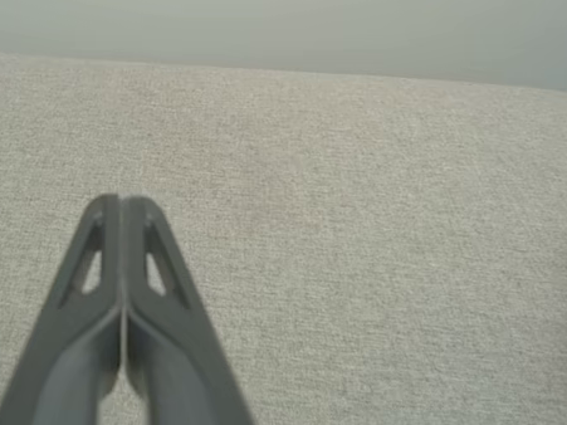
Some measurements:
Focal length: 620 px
The surface at (x=522, y=341) sits 12 inches from the camera.
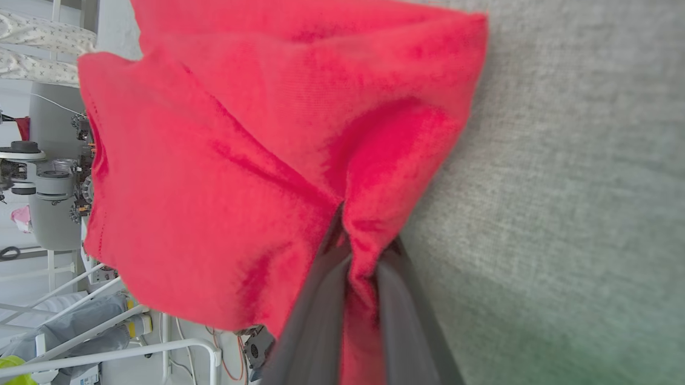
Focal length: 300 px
The surface at (x=186, y=94) sits 5 inches from the camera.
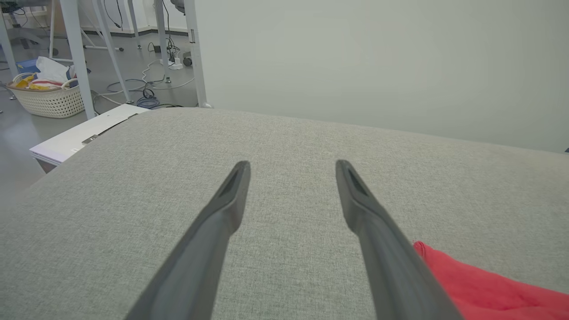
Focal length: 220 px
The surface at (x=406, y=19) sits 19 inches from the camera.
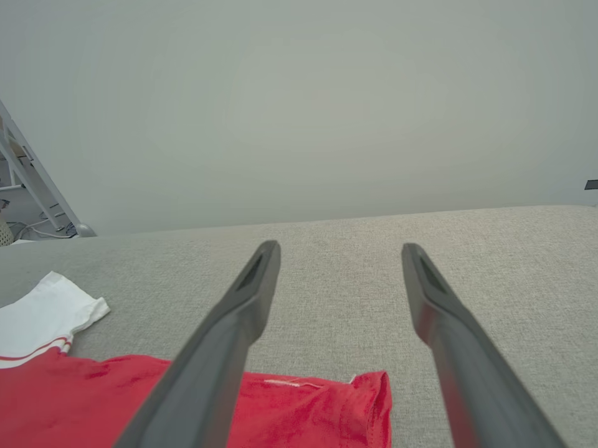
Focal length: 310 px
The surface at (x=150, y=254) sits 16 inches from the camera.
